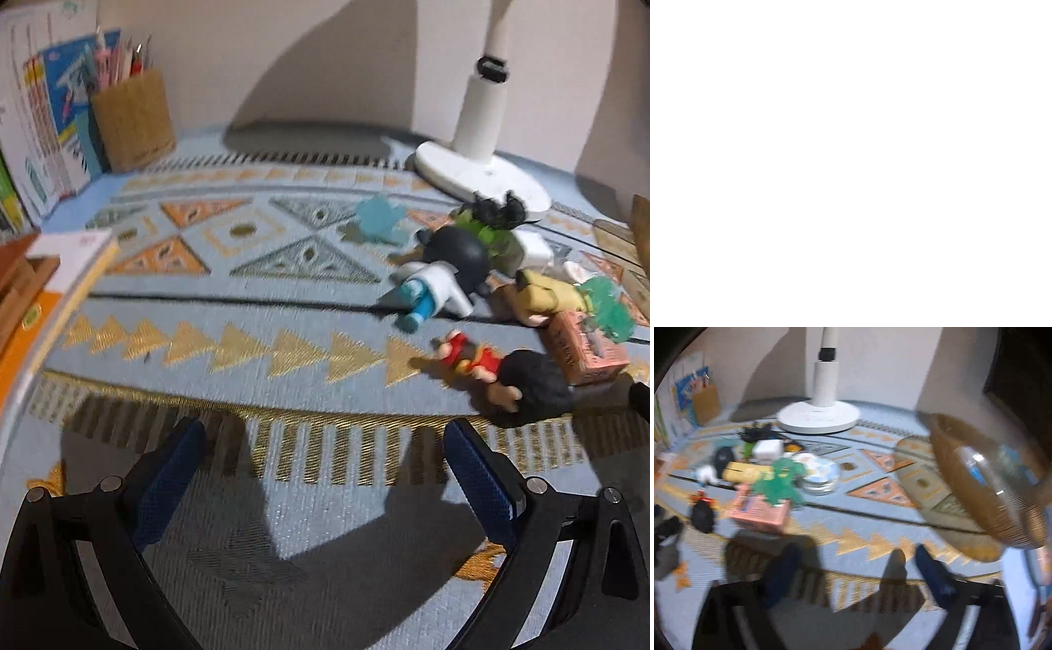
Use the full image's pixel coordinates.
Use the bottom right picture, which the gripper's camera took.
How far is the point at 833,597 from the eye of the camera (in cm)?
9.8

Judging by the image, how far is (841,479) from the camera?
0.17 metres

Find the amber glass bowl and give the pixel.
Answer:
(985, 506)

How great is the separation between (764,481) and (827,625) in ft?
0.41

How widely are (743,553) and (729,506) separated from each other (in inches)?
2.36

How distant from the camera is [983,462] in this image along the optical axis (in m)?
0.23

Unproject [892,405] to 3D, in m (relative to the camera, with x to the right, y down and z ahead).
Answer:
(0.091, -0.234, 0.306)

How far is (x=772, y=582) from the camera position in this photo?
0.07 metres

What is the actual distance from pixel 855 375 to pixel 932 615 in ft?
1.39

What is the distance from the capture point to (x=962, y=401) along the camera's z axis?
0.24 metres

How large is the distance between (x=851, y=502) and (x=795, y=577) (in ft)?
0.29

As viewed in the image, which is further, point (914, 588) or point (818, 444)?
point (818, 444)

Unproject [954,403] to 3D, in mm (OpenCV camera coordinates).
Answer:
(247, -245, 257)

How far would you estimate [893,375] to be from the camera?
24.3 cm

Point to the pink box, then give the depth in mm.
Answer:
(758, 510), 109 mm

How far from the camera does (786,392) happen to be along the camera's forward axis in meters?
0.29

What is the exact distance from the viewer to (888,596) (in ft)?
0.34

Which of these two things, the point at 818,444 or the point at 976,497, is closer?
the point at 976,497

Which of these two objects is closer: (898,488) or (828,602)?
(828,602)
